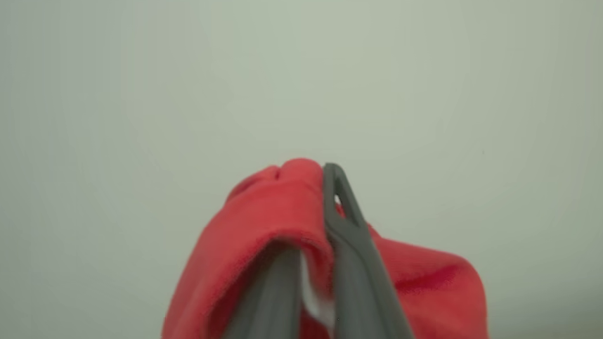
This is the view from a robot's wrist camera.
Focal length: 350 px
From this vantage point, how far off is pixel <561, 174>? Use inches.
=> The depth is 27.7 inches.
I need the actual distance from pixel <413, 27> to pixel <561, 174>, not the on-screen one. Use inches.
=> The distance is about 16.9 inches.
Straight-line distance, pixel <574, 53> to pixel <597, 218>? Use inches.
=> About 13.7 inches, straight-line.
